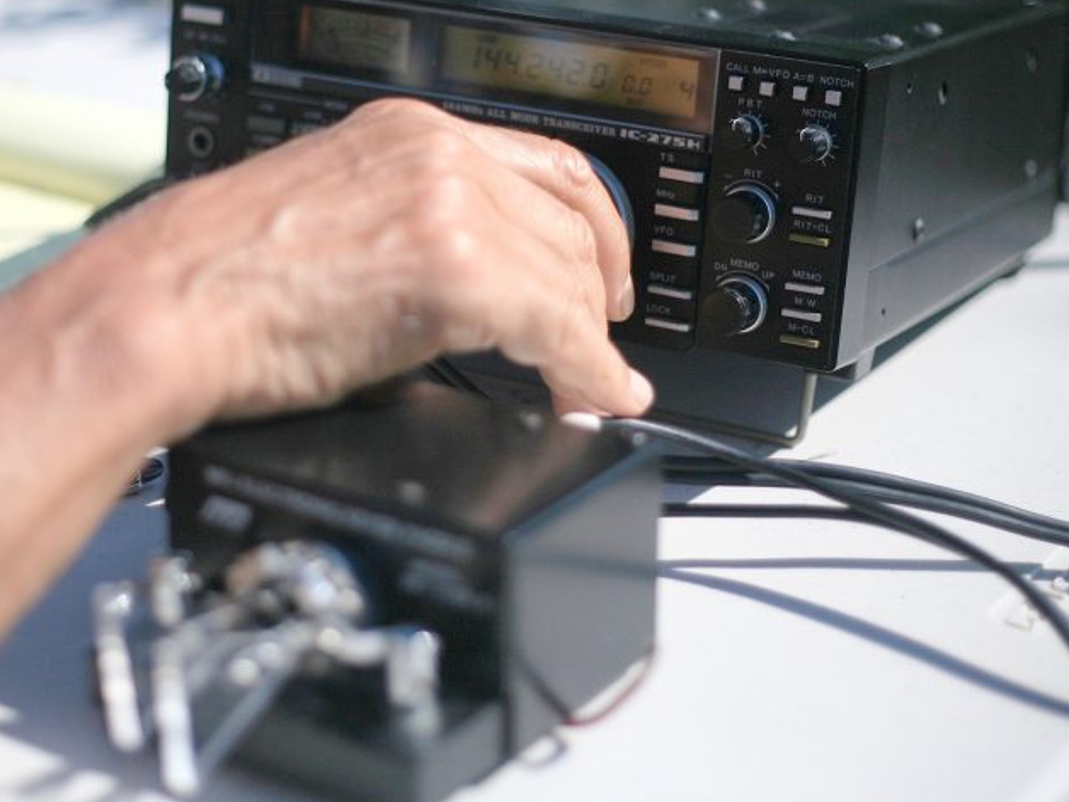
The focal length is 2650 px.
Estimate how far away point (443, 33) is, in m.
0.890
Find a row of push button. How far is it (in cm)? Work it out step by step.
Pixel: (673, 249)
Edges: (668, 331), (680, 167)
Apparent span = sqrt((680 - 668)**2 + (331 - 167)**2) = 164 px
True span ~ 5.3 cm
Distance from the camera = focal length * true span / apparent span = 2650 * 5.3 / 164 = 85.6 cm
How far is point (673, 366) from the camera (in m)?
0.895
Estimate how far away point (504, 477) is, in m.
0.699
